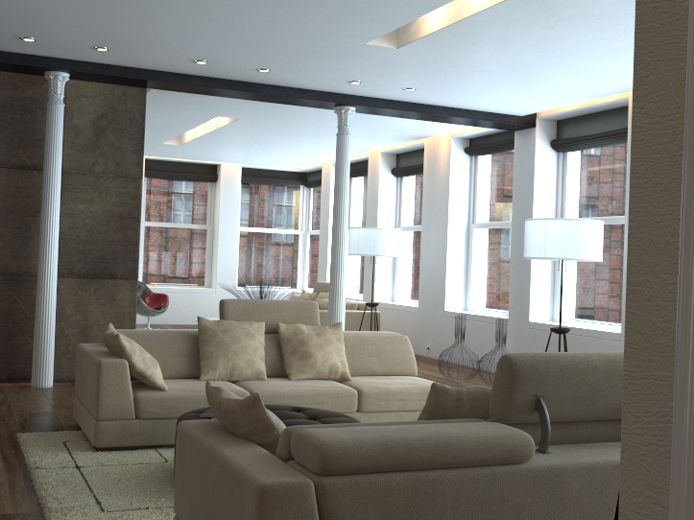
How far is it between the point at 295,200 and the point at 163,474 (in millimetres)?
12181

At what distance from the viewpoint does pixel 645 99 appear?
1.49 m

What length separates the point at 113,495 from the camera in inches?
169

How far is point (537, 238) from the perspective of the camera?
7753 mm

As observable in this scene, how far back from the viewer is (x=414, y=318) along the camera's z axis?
12139 millimetres

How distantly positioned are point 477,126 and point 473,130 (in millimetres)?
1080

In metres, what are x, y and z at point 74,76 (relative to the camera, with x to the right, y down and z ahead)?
(-2.55, -1.72, 7.82)

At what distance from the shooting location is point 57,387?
7728 mm

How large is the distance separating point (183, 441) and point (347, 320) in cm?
855

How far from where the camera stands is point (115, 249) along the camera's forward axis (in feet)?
26.9

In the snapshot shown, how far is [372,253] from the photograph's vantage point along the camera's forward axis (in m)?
11.0

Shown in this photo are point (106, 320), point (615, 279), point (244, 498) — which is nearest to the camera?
point (244, 498)

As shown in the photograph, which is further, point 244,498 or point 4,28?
point 4,28

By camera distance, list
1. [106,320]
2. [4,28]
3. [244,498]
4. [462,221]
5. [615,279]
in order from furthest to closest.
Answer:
[462,221] > [615,279] > [106,320] > [4,28] > [244,498]

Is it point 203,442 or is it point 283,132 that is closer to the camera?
point 203,442

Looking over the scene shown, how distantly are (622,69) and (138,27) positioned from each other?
405cm

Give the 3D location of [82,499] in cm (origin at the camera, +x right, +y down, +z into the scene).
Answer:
(-132, 119, 419)

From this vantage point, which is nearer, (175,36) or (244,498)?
(244,498)

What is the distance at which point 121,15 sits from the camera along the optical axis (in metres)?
6.15

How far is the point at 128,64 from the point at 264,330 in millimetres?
3092

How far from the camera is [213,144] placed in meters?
13.0

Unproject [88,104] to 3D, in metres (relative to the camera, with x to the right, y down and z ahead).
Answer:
(-2.49, -1.51, 8.08)

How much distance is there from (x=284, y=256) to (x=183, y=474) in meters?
13.4
